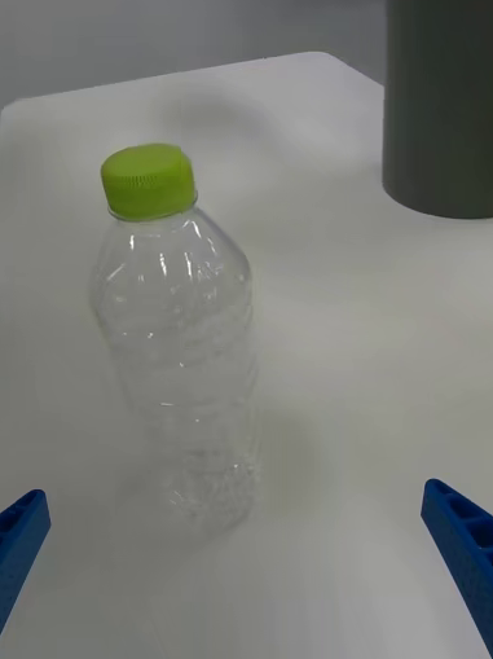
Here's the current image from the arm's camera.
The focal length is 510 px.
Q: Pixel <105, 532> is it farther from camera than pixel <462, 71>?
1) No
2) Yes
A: 1) No
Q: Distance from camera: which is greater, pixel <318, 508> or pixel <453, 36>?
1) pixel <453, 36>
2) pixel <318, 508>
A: 1) pixel <453, 36>
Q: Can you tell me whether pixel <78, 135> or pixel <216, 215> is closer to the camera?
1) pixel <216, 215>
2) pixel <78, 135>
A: 1) pixel <216, 215>
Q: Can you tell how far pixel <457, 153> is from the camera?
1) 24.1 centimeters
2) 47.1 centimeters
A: 2) 47.1 centimeters
